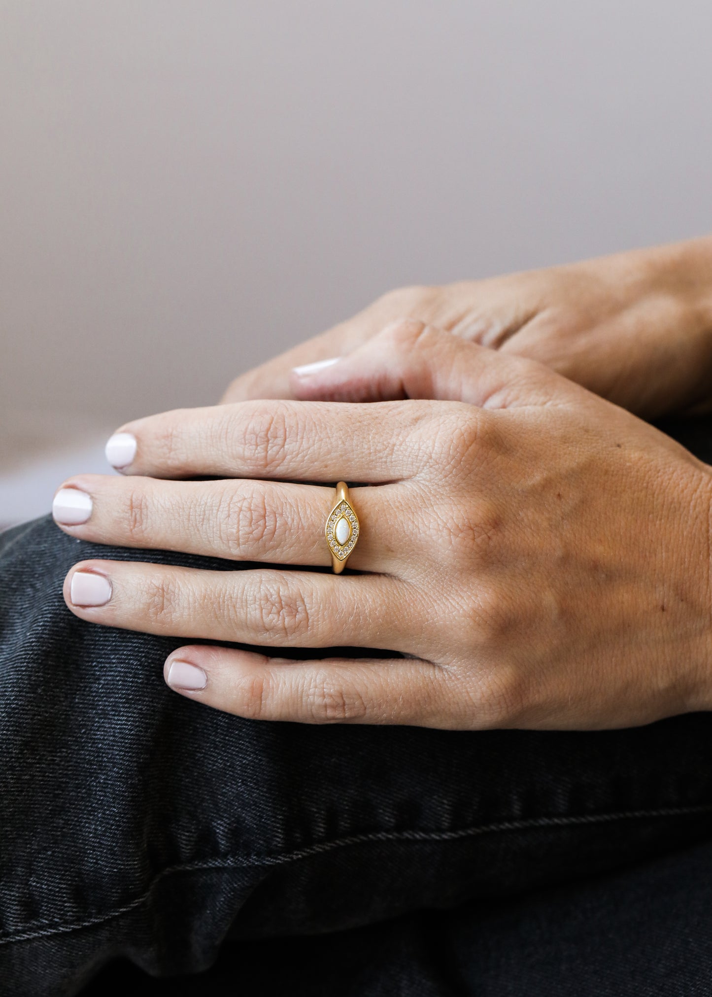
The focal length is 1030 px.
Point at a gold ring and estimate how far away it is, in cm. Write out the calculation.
Location: (341, 529)
Opposite edges: (339, 573), (344, 482)
Apparent size = √((344 − 339)² + (573 − 482)²) = 91 px
True size ≈ 1.9 cm
Depth = focal length × true size / apparent size = 1030 × 1.9 / 91 = 21.5 cm
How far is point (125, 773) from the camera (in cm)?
20.8
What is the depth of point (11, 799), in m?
0.203
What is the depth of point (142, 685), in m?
0.212
